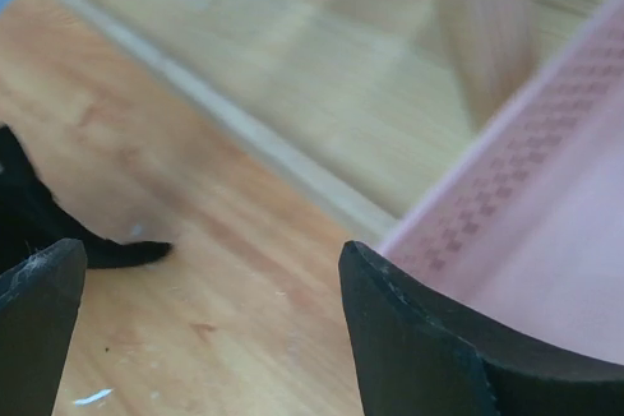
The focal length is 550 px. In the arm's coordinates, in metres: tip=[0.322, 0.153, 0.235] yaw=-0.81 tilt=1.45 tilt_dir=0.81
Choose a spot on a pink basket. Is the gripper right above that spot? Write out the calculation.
Pink basket: at (594, 230)
Going straight down, the gripper lands at: (376, 405)
Offset right in the image: about 0.139 m
Offset up in the image: about 0.083 m
Image right, in the arm's axes = (cos(yaw), sin(yaw)) = (cos(-0.81), sin(-0.81)) = (0.689, -0.724)
Image up, in the arm's axes = (-sin(yaw), cos(yaw)) = (0.724, 0.689)
Move = offset right * image right + offset up * image up = 0.139 * (0.689, -0.724) + 0.083 * (0.724, 0.689) = (0.156, -0.043) m
Goal = tip + move = (0.322, 0.153) + (0.156, -0.043) = (0.478, 0.110) m
Distance to move = sqrt(0.156^2 + (-0.043)^2) = 0.162 m
Lined up (within 0.02 m)? 0.162 >= 0.02, so no
